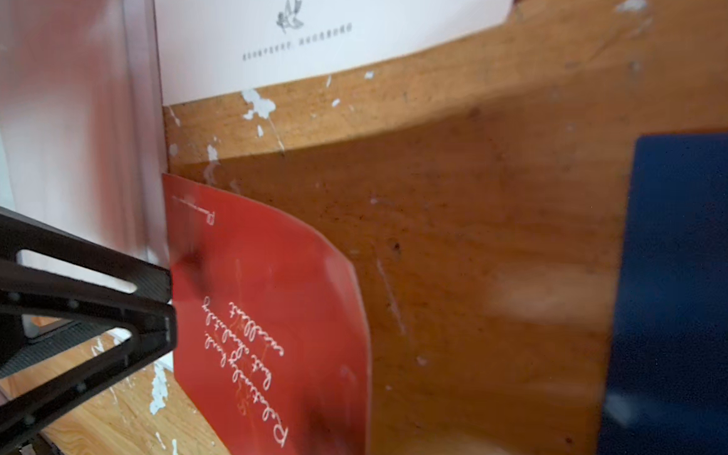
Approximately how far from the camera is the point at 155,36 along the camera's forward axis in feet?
0.557

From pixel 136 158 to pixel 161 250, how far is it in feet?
0.138

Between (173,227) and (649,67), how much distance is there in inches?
6.56

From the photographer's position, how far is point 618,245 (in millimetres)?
89

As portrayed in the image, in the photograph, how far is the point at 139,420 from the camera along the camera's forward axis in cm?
23.2

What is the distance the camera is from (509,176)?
0.322 feet

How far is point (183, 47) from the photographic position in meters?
0.159

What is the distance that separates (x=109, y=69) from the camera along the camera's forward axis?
0.191 meters

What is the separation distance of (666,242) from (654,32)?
0.113 feet

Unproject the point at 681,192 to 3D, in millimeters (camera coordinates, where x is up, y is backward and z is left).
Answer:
(5, -82, -55)

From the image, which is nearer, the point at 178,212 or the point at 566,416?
the point at 566,416

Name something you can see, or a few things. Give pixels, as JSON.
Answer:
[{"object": "red card", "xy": [277, 304]}]

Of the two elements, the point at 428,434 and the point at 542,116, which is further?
the point at 428,434

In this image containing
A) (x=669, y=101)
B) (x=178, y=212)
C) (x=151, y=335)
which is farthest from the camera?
(x=178, y=212)

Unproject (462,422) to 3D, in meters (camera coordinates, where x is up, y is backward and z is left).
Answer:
(-0.048, -0.112, -0.025)

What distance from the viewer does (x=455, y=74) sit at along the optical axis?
0.336ft

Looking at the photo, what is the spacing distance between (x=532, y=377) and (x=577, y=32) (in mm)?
68

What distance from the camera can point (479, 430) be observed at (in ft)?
0.358
